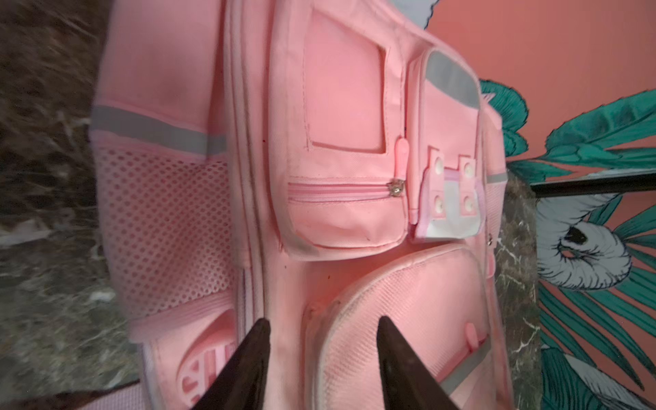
Question: Okay, the student bag seen at (337, 142) versus the spot at (269, 221): which one's closer to the camera?
Answer: The spot at (269, 221), it seems.

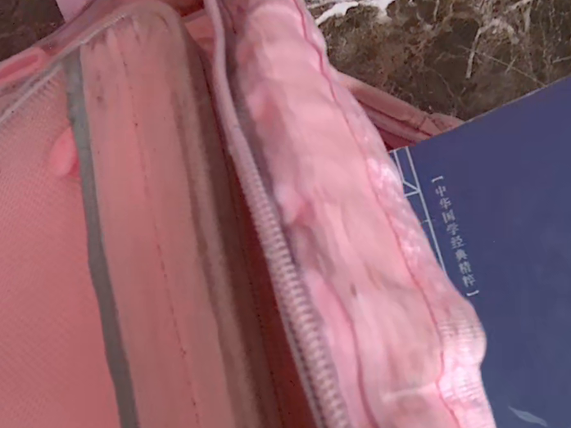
Question: Okay, the spot at (544, 4) versus the spot at (3, 85): which one's closer to the camera?
Answer: The spot at (3, 85), it seems.

